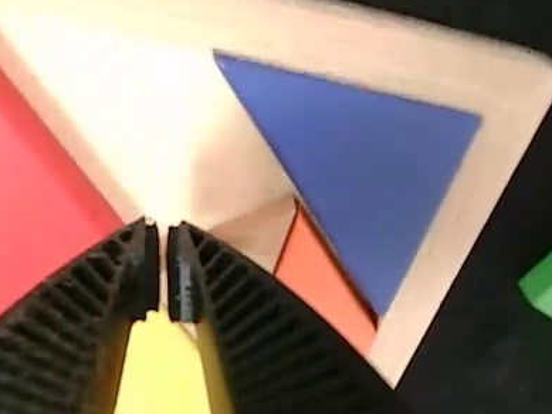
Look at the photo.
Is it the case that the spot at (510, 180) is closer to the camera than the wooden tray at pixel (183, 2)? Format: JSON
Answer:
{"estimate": false}
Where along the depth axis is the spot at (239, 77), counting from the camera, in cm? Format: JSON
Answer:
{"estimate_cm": 11.8}
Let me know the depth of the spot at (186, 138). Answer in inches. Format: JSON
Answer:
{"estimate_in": 5.0}
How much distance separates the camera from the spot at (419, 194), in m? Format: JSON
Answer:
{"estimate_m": 0.133}
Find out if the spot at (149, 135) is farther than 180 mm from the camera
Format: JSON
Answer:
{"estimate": false}
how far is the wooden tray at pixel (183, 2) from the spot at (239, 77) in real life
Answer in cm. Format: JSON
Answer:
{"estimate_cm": 1.7}
